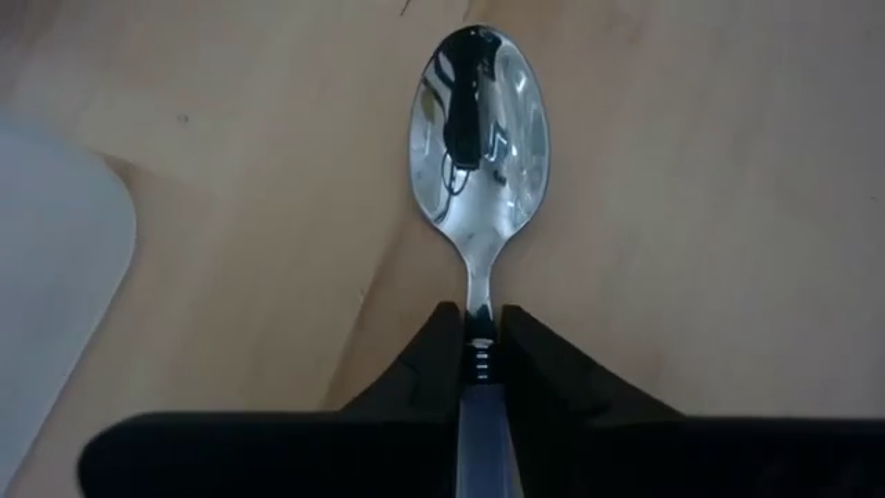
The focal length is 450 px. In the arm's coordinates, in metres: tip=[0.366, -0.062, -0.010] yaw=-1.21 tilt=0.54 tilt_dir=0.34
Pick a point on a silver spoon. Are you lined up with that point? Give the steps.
Silver spoon: at (479, 136)
Spot straight below the gripper: (487, 331)
Error right in the picture ≈ -0.002 m
Error up in the picture ≈ 0.042 m
Picture right, in the arm's axes = (cos(yaw), sin(yaw)) = (cos(-1.21), sin(-1.21)) = (0.353, -0.936)
Picture up, in the arm's axes = (-sin(yaw), cos(yaw)) = (0.936, 0.353)
Move = error right · picture right + error up · picture up = -0.002 · (0.353, -0.936) + 0.042 · (0.936, 0.353) = (0.039, 0.017) m
Target = tip + move = (0.366, -0.062) + (0.039, 0.017) = (0.405, -0.045) m
Length of the move = √(0.039² + 0.017²) = 0.043 m
Lined up (within 0.02 m)? 0.043 ≥ 0.02, so no
